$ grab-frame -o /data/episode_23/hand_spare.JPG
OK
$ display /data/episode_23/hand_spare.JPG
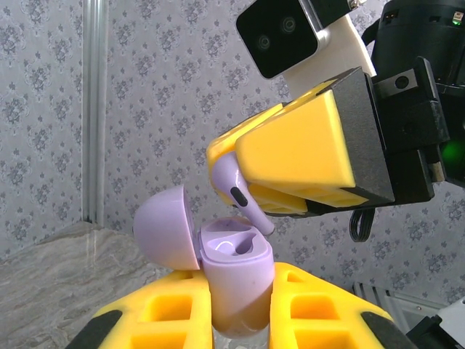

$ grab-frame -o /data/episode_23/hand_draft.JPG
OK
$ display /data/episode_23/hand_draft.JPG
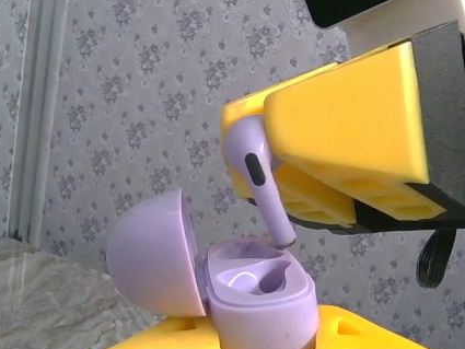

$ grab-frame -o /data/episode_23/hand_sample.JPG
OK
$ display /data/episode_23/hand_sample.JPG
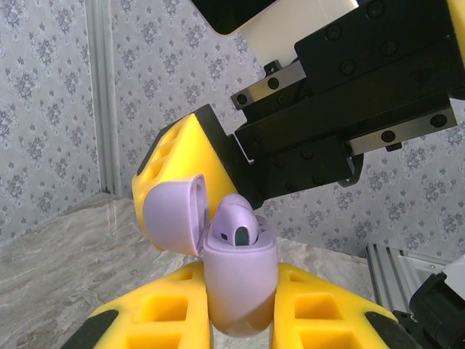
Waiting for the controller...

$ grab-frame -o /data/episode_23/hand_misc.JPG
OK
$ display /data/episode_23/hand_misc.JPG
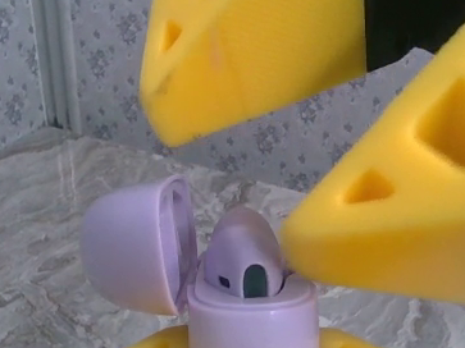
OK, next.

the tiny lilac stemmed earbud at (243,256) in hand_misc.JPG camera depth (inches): 2.9
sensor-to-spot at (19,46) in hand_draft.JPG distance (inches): 28.4
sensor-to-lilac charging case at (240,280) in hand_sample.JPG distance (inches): 2.7
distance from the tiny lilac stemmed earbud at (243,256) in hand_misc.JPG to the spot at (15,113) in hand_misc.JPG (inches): 31.4
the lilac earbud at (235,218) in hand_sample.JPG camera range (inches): 2.9
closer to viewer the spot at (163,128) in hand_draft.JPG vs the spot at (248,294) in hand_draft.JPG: spot at (248,294) in hand_draft.JPG
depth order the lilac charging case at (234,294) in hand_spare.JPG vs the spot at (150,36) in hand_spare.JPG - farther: spot at (150,36) in hand_spare.JPG
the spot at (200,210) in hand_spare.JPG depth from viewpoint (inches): 29.5
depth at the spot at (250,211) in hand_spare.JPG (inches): 3.9
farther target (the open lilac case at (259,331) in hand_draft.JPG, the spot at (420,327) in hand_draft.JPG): spot at (420,327) in hand_draft.JPG
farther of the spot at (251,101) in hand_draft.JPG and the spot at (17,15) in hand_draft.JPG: spot at (17,15) in hand_draft.JPG
